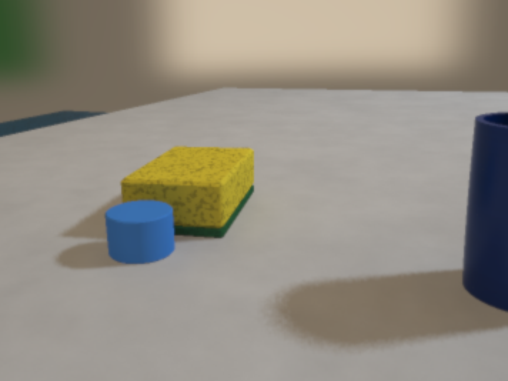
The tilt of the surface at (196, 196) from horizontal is 90°.
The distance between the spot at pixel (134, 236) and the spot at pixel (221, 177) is 6.7 cm.
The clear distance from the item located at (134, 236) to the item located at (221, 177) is 0.7 cm.
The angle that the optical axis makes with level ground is 17°.
